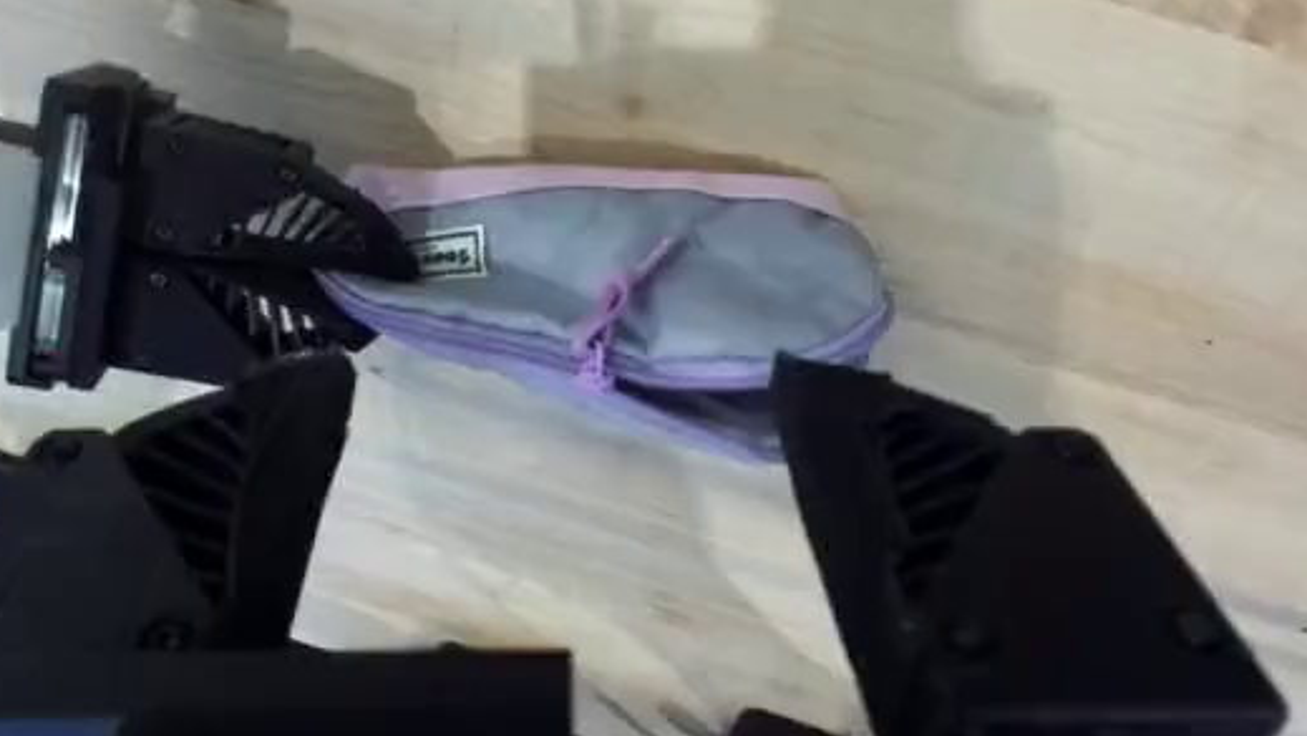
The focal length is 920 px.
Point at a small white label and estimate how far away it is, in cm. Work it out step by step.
Position in the image: (449, 250)
Endpoints: (417, 255), (485, 250)
Apparent size = sqrt((485 - 417)^2 + (255 - 250)^2) = 68 px
True size ≈ 2.7 cm
Distance = focal length * true size / apparent size = 920 * 2.7 / 68 = 36.5 cm
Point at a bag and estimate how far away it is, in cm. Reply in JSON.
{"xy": [623, 286], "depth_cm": 32.2}
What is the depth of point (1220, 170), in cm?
33.8
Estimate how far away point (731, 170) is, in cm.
37.4
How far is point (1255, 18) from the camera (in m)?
0.32
